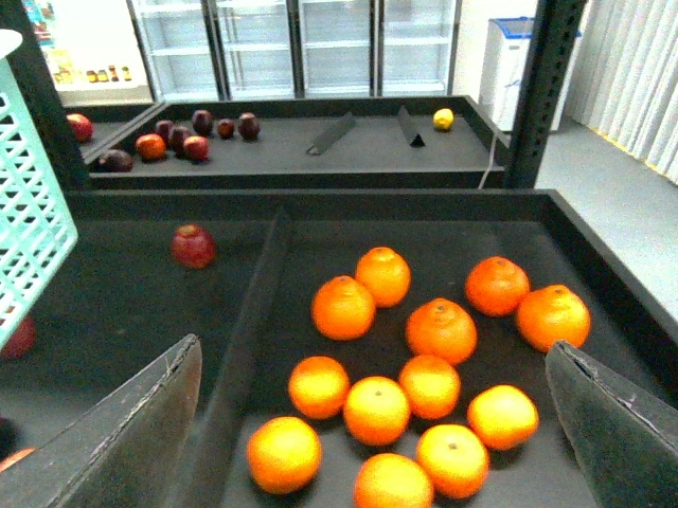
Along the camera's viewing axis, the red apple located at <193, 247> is 79.9 cm out.
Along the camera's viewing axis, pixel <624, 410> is 7.5 cm out.
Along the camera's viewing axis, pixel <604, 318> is 67.3 cm out.
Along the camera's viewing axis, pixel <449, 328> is 57.0 cm out.
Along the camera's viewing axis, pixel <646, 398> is 7.6 cm out.
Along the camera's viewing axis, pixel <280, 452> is 44.4 cm out.
